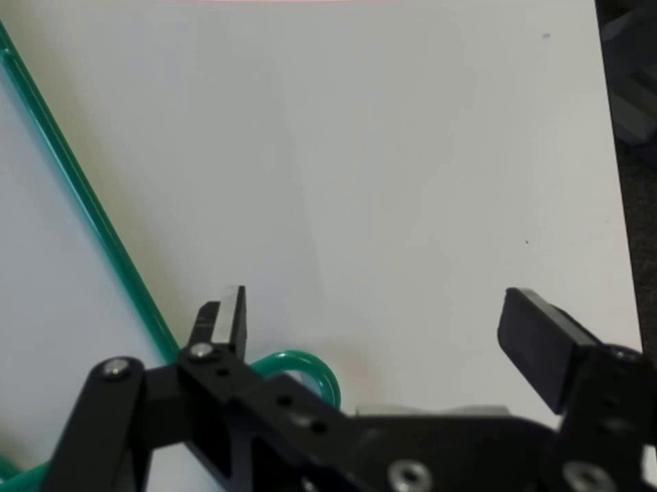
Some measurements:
Operator: Tell me the distance from the viewpoint to point (x=547, y=199). [mm] No need to be exact. Leave out the unit.
Robot: 233
Operator: what is distance of point (x=580, y=462) to the camera
[mm] No need to be exact. Leave out the unit.
Robot: 78
Operator: Along the viewing direction, how far away is point (x=482, y=98)? [mm] No need to be exact. Leave out the unit.
Robot: 225
Operator: Work out how far point (x=275, y=45) is from the camera's viewpoint. [mm] No need to be exact. Leave out the unit.
Robot: 211
Operator: Between point (x=555, y=327) and point (x=547, y=199), what's the distance? [mm] No need to be exact. Leave out the unit.
Robot: 116
